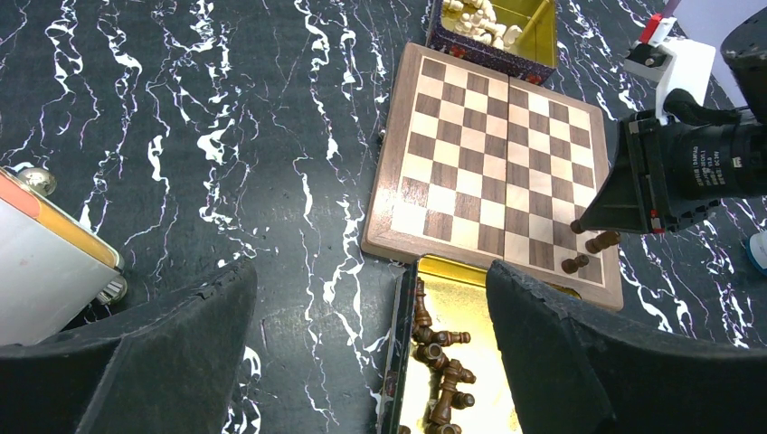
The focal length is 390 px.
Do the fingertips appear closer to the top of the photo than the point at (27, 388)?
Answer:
yes
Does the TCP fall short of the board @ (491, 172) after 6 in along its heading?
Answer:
yes
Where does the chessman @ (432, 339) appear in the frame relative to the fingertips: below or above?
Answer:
below
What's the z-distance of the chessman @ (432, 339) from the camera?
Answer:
13.9 in
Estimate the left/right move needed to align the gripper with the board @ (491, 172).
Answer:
right 5.2 in
